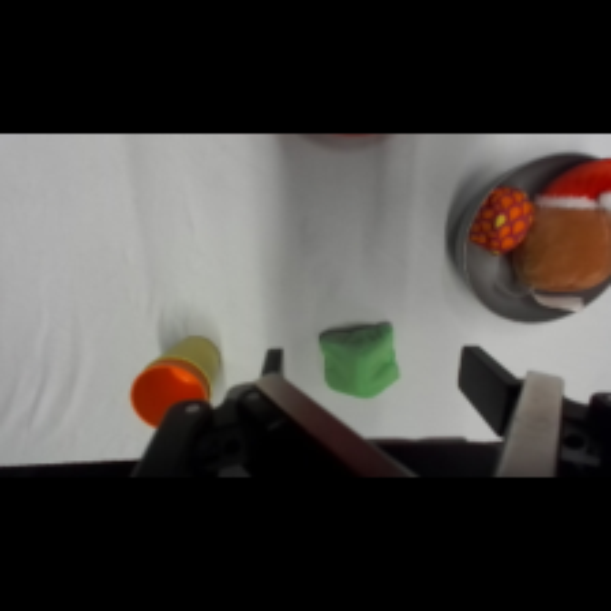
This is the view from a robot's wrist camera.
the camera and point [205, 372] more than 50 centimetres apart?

No

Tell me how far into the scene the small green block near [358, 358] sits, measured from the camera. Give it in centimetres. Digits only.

40.0

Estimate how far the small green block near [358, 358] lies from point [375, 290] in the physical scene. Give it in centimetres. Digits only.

8.9

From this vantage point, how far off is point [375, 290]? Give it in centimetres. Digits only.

41.8

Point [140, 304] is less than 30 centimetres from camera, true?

No

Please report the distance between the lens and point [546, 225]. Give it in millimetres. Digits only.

326

